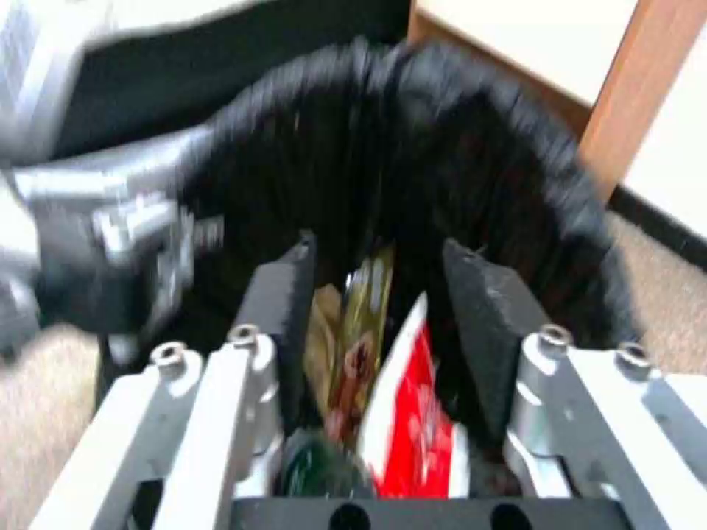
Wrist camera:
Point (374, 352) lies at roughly 308 mm from the camera.
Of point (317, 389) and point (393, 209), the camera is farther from point (317, 389).
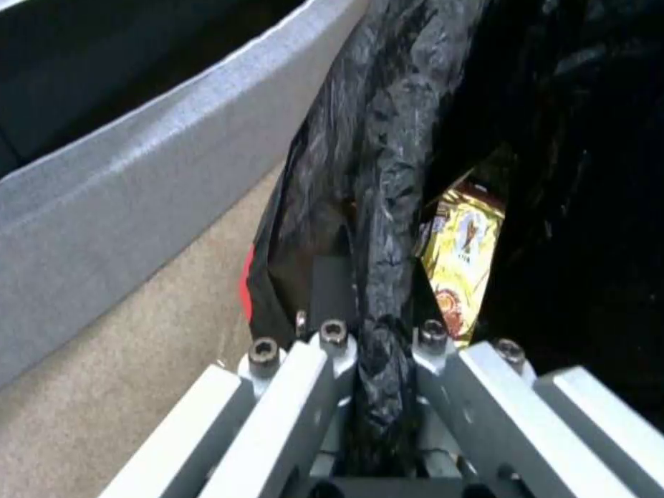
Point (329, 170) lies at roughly 126 mm from the camera.
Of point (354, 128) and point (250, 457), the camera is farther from point (354, 128).
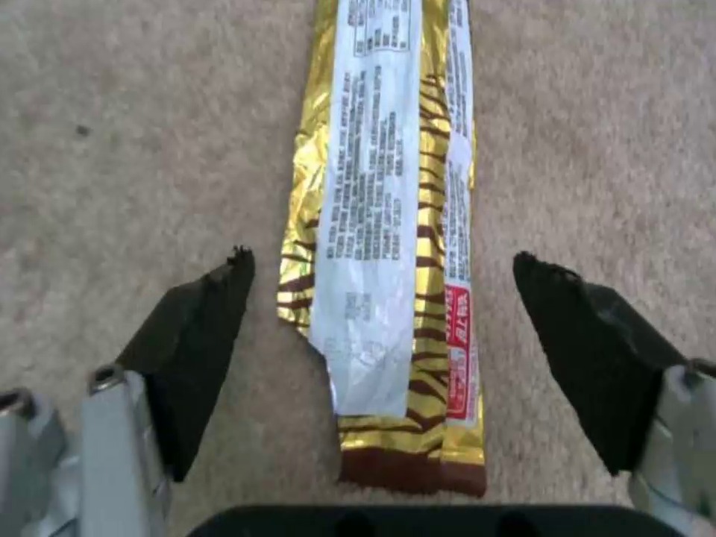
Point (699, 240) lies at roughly 166 mm from the camera.
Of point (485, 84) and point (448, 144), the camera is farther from point (485, 84).
